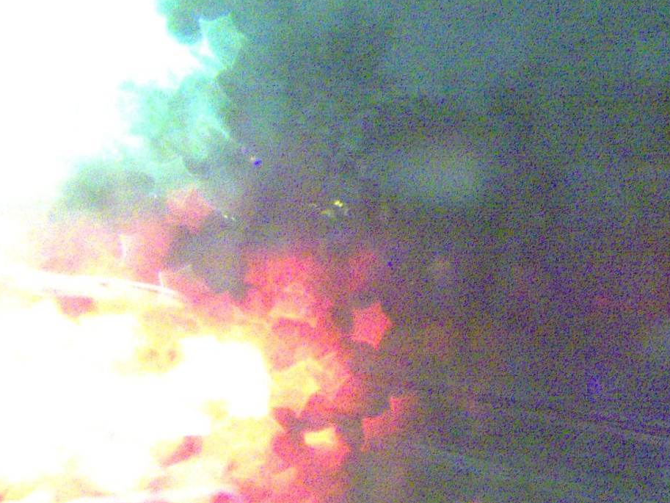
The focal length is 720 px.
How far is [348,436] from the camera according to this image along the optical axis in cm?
941

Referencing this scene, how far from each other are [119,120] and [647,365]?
12128mm

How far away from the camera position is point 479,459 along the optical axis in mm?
8125

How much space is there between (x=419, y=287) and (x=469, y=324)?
6.12ft

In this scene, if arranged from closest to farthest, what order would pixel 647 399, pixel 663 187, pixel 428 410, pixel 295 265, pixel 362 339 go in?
pixel 663 187
pixel 428 410
pixel 647 399
pixel 362 339
pixel 295 265

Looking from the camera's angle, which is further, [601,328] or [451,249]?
[451,249]

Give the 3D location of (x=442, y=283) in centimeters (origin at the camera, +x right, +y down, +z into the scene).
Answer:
(336, 95, 2268)

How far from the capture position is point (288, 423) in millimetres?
3798

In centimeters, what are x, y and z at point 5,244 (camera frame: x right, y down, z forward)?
(-2804, -20, 7076)

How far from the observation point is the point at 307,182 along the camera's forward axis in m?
14.6

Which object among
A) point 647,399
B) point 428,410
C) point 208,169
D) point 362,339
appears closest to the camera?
point 428,410

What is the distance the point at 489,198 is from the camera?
21941mm

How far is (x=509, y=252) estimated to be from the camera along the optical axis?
2231 centimetres

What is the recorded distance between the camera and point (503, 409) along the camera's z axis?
8582 millimetres

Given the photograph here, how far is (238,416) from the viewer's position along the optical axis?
356cm

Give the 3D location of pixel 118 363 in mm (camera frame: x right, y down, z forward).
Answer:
(-958, 498, 3499)

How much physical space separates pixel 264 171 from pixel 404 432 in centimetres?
640

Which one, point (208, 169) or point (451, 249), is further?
point (451, 249)

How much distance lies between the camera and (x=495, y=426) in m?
10.7

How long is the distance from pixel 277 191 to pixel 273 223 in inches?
22.7

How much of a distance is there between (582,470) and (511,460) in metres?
0.84

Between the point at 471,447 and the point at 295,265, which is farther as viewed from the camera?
the point at 295,265

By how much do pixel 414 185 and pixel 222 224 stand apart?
10.6 meters
